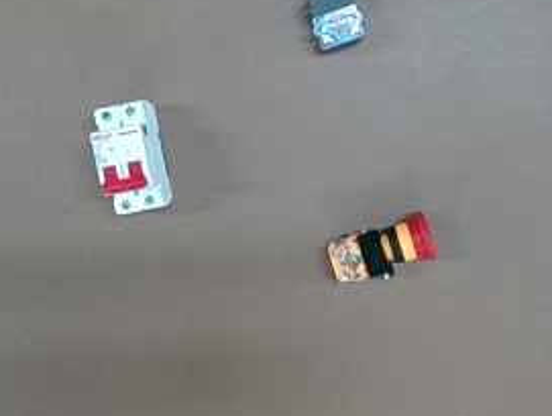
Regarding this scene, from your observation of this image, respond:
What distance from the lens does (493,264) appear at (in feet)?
1.984

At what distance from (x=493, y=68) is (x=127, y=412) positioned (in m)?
0.393

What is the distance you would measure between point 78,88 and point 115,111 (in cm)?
6.0

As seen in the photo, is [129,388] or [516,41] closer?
[516,41]

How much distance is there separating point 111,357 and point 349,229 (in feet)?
0.704

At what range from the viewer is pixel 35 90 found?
0.611 m

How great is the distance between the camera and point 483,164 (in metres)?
0.597

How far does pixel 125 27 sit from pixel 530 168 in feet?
1.066

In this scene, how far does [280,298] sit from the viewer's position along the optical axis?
617 millimetres

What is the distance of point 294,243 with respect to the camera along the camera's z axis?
2.008 ft

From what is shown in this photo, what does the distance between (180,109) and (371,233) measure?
0.173 metres

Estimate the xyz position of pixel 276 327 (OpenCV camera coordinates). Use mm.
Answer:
(0, 94, 619)

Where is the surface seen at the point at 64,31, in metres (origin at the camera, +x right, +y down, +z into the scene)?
(-0.159, -0.132, 0.605)

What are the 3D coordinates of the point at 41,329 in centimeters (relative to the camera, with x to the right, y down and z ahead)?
(-18.5, 9.6, 63.0)

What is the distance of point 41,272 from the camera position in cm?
62.5

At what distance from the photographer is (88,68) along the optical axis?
1.991 ft

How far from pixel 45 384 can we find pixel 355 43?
361mm

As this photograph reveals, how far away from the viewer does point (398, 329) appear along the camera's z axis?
24.17 inches

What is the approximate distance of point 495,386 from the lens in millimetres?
614
